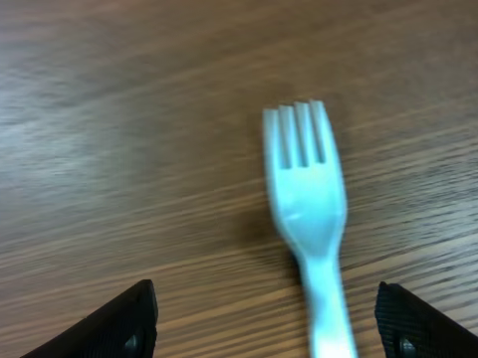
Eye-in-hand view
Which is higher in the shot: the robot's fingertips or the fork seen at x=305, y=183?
the fork seen at x=305, y=183
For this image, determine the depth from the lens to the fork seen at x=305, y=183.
0.116 m
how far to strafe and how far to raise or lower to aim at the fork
0.011 m to the right / 0.021 m up
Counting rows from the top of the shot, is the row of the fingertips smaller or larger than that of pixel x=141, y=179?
larger
